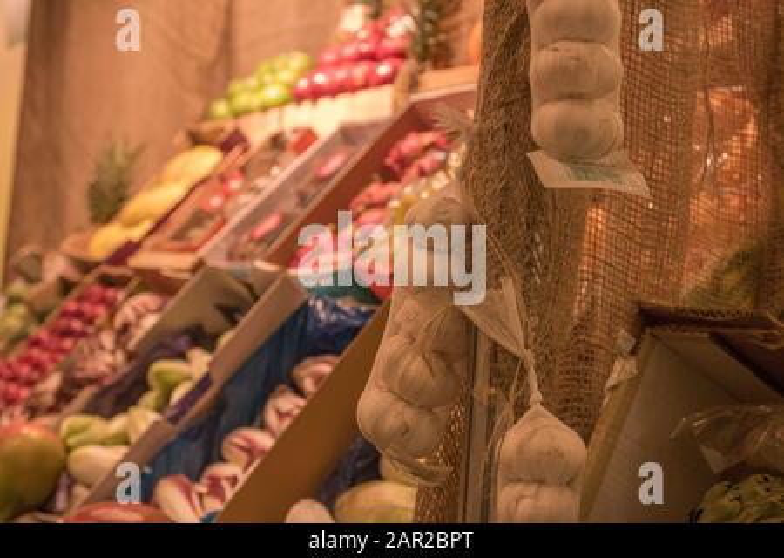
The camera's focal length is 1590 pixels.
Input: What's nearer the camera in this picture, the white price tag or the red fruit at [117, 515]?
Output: The white price tag
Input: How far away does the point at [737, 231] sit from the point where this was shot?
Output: 1.32 meters
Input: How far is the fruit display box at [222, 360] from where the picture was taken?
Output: 1.71 meters
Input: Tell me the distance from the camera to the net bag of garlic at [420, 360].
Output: 1.04 meters
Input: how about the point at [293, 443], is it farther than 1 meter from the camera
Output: Yes
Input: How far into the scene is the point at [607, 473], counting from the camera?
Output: 1.15 meters
